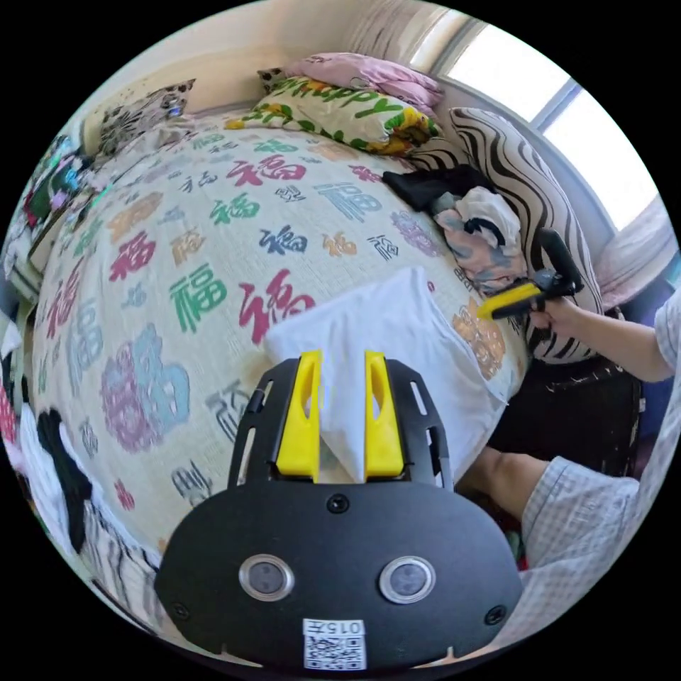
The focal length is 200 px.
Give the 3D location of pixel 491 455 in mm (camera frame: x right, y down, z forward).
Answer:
(460, 337, 467)

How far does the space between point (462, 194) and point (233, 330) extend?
78.5 cm

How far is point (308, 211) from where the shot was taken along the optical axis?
0.387 metres

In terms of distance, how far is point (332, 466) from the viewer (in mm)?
263

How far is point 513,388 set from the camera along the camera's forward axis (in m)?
0.432

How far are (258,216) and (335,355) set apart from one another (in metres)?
0.343

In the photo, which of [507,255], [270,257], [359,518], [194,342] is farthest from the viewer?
[507,255]

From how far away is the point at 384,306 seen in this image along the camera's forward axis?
35.8 centimetres

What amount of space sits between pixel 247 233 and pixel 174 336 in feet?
0.778

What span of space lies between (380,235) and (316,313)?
0.271 metres

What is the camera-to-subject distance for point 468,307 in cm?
43.8

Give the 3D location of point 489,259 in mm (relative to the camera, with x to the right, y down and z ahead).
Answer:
(406, -246, 434)

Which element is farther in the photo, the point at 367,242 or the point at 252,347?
the point at 367,242

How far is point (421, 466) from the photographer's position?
6.0 cm

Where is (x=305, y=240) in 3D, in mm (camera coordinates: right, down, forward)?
(-76, -211, 358)

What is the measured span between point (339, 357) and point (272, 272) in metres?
0.188

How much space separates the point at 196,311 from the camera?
271 mm

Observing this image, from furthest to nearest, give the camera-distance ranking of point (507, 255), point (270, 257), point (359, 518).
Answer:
point (507, 255) > point (270, 257) > point (359, 518)

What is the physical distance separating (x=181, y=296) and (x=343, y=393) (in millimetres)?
322

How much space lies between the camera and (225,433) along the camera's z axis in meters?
0.236

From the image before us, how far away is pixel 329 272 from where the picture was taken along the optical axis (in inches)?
13.76

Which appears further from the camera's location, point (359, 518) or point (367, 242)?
point (367, 242)
